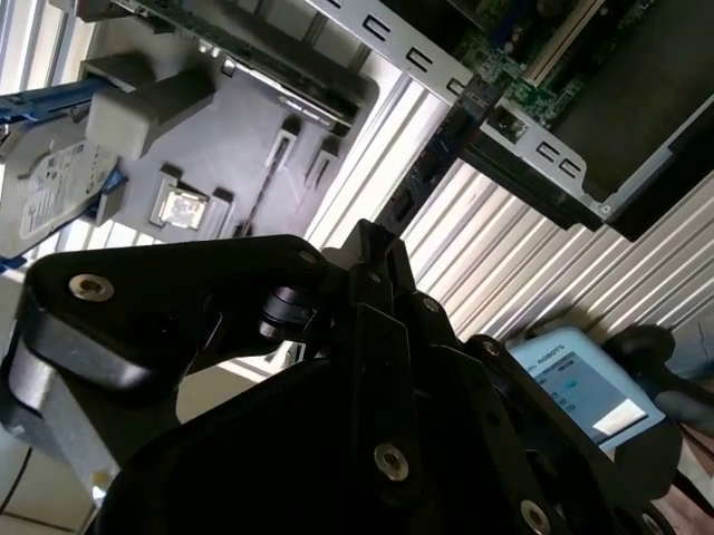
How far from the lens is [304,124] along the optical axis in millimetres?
358

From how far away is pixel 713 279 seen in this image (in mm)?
452

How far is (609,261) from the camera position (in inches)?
17.13

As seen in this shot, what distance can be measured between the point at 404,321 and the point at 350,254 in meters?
0.026

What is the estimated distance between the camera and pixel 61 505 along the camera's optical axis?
1.799m

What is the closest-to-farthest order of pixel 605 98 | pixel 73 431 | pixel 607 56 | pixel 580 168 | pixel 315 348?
pixel 73 431
pixel 315 348
pixel 580 168
pixel 605 98
pixel 607 56

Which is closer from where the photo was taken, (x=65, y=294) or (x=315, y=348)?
(x=65, y=294)

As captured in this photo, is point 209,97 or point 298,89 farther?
point 209,97

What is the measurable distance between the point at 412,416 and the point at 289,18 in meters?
0.336

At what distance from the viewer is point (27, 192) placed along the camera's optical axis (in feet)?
0.866

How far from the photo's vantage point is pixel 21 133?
23.4cm

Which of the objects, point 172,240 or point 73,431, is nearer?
point 73,431

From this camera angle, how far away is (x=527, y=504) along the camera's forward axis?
0.064m

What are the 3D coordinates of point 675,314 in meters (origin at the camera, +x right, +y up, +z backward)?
(0.347, -0.052, -0.474)

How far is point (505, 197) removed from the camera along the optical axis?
0.400m

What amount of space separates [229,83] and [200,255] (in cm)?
29.7

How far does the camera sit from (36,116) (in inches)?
9.36

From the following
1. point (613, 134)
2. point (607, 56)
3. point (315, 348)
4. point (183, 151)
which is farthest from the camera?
point (183, 151)

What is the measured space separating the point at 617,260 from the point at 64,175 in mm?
482

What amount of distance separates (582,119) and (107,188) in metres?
0.374

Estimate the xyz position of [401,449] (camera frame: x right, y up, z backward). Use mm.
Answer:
(7, -27, -66)

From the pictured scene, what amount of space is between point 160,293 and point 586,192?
0.211 m

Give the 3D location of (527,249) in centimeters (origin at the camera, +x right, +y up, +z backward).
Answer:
(16.6, 1.7, -42.6)
